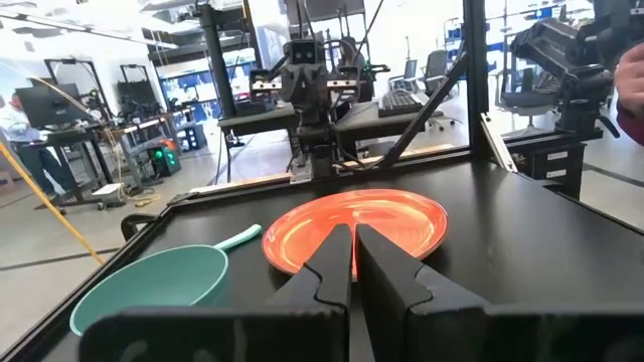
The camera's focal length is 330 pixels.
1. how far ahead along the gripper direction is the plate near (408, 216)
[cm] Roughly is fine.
36 cm
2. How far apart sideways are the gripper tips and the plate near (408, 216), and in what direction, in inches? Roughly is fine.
5 in right
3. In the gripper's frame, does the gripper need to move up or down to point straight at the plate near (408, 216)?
down
